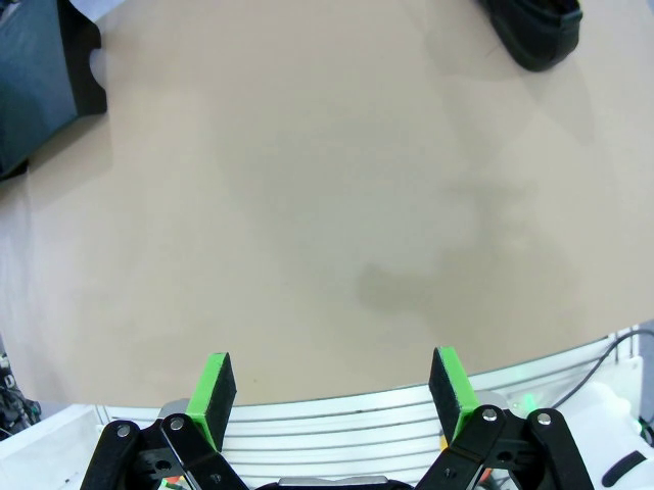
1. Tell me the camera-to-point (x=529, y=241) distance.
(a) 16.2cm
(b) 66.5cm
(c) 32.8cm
c
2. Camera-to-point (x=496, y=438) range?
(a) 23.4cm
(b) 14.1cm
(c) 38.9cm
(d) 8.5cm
d
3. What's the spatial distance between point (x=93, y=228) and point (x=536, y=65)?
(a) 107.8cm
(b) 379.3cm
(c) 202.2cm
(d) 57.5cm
d
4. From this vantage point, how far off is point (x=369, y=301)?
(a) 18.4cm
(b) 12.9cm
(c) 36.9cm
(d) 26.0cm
c
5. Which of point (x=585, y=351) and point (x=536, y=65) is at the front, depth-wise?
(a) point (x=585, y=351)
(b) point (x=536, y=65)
b
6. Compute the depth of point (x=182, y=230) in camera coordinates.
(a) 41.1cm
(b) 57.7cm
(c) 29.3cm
a
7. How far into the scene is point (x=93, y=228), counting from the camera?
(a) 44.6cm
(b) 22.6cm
a
